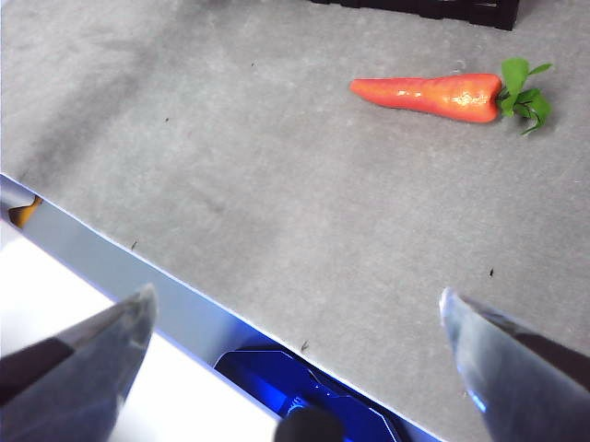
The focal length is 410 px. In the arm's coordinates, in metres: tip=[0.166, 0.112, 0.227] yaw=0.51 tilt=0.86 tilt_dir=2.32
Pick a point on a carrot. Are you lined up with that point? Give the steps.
Carrot: at (467, 97)
Going straight down, the gripper lands at: (374, 372)
Offset right in the picture ~ 0.099 m
Offset up in the picture ~ 0.213 m
Picture right, in the arm's axes = (cos(yaw), sin(yaw)) = (cos(0.51), sin(0.51)) = (0.873, 0.488)
Picture up, in the arm's axes = (-sin(yaw), cos(yaw)) = (-0.488, 0.873)
Move = offset right * picture right + offset up * picture up = 0.099 * (0.873, 0.488) + 0.213 * (-0.488, 0.873) = (-0.018, 0.234) m
Goal = tip + move = (0.166, 0.112) + (-0.018, 0.234) = (0.148, 0.346) m
Distance to move = sqrt((-0.018)**2 + 0.234**2) = 0.235 m
Lined up (within 0.02 m)? 0.235 >= 0.02, so no
